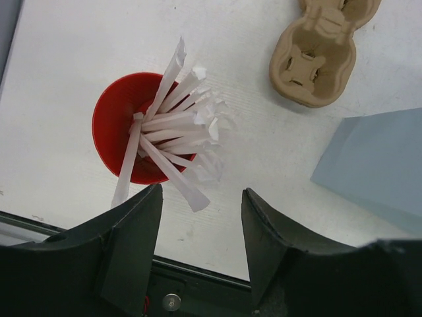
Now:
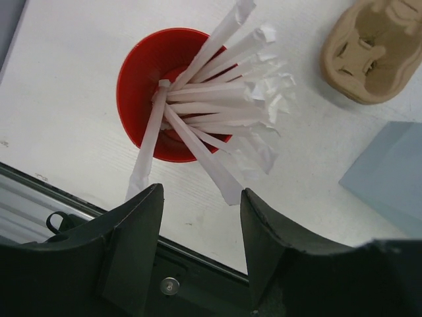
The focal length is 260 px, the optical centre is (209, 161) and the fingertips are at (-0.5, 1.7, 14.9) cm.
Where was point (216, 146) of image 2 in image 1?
[183, 165]
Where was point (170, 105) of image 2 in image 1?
[144, 135]
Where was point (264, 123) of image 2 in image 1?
[209, 141]
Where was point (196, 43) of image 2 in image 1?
[155, 81]
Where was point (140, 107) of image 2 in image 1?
[118, 140]
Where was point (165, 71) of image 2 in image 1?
[137, 105]
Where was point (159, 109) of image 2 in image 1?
[134, 139]
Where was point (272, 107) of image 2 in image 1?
[211, 128]
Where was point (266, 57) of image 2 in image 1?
[202, 90]
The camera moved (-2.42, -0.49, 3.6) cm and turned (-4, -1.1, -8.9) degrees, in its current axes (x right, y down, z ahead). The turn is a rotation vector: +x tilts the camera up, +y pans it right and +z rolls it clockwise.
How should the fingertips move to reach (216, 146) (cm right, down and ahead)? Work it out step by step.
Match in image 1: (183, 165)
Lens distortion: small
Without the rotation = (183, 165) rotated by (4, 1.1, 8.9) degrees = (189, 143)
Shift in x = 189 - 216 = -27 px
Pixels from centre = 189 - 209 = -20 px
Depth = (focal length × move right - pixels from centre × move ahead) / shift = (260 × (-2.42) - (-20) × 3.6) / (-27) = (-629.2 - (-72)) / (-27) = -557.2 / (-27) = 20.6 cm
Right of the camera = (x - centre x) × depth / focal length = (216 - 209) × 20.6 / 260 = 0.6 cm
Down from the camera = (y - centre y) × depth / focal length = (146 - 161) × 20.6 / 260 = -1.2 cm
Offset = (right, down, depth) - fingertips = (0.6, -1.2, 20.6) - (-0.5, 1.7, 14.9) = (1.1, -2.9, 5.7) cm
Between the fingers? no
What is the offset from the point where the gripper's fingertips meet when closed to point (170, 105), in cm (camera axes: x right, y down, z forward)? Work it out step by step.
Match in image 1: (144, 135)
Lens distortion: small
Without the rotation = (144, 135) rotated by (4, 1.1, 8.9) degrees = (155, 107)
Shift in x = 155 - 170 = -15 px
Pixels from centre = 155 - 209 = -54 px
Depth = (focal length × move right - pixels from centre × move ahead) / shift = (260 × (-2.42) - (-54) × 3.6) / (-15) = (-629.2 - (-194.4)) / (-15) = -434.8 / (-15) = 29.0 cm
Right of the camera = (x - centre x) × depth / focal length = (170 - 209) × 29.0 / 260 = -4.3 cm
Down from the camera = (y - centre y) × depth / focal length = (105 - 161) × 29.0 / 260 = -6.2 cm
Offset = (right, down, depth) - fingertips = (-4.3, -6.2, 29.0) - (-0.5, 1.7, 14.9) = (-3.8, -7.9, 14.1) cm
Between the fingers? no
